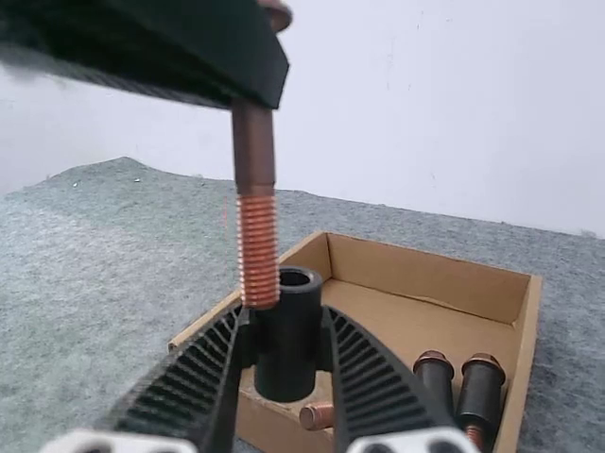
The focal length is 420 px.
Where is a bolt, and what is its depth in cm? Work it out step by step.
Position in the image: (255, 227)
Edge pixels: (251, 102), (261, 309)
Size in the image = sqrt((261 - 251)**2 + (309 - 102)**2) = 207 px
True size ~ 4.7 cm
Distance = focal length * true size / size in the image = 420 * 4.7 / 207 = 9.5 cm
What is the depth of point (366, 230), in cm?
40.2
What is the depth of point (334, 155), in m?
0.466
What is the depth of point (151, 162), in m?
0.624
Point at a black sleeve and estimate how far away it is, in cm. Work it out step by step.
Position in the image: (286, 354)
Edge pixels: (284, 402), (286, 266)
Size in the image = sqrt((286 - 284)**2 + (402 - 266)**2) = 136 px
True size ~ 3.6 cm
Distance = focal length * true size / size in the image = 420 * 3.6 / 136 = 11.1 cm
